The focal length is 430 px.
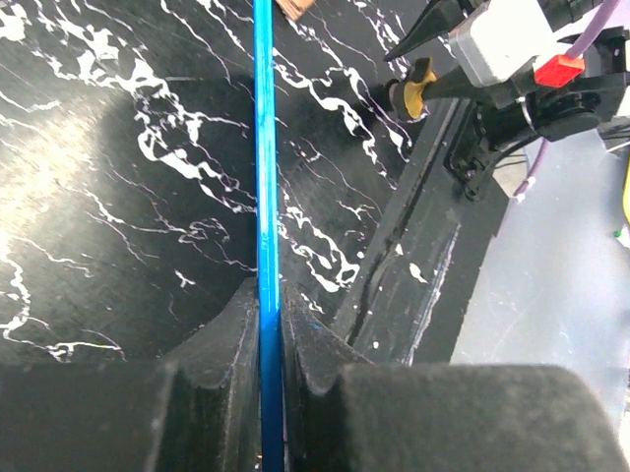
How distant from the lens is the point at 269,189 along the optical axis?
0.119 m

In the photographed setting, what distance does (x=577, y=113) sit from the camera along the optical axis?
43.9cm

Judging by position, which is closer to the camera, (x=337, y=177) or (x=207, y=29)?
(x=207, y=29)

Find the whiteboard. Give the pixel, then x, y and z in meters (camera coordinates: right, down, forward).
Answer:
(555, 256), at (0.331, 0.028, 0.616)

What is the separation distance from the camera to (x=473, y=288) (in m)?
0.494

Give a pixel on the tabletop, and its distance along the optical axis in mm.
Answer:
(14, 245), 237 mm

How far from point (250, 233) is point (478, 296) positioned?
0.967 feet

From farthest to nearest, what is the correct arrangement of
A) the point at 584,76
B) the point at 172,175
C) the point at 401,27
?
1. the point at 401,27
2. the point at 584,76
3. the point at 172,175

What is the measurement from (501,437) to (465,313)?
476mm

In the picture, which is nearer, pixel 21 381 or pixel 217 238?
pixel 21 381

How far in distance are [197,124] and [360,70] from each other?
196 millimetres

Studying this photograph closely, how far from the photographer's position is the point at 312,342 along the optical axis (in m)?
0.089

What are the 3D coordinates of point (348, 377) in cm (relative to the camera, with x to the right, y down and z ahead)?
(0.3, 1.1, 3.4)

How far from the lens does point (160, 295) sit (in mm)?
285

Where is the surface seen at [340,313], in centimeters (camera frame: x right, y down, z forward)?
(2.1, 6.8, 38.0)

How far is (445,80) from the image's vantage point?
1.292 feet

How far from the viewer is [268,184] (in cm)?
11.9

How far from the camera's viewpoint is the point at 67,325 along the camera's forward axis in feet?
0.813

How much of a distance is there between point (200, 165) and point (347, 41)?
0.217 m
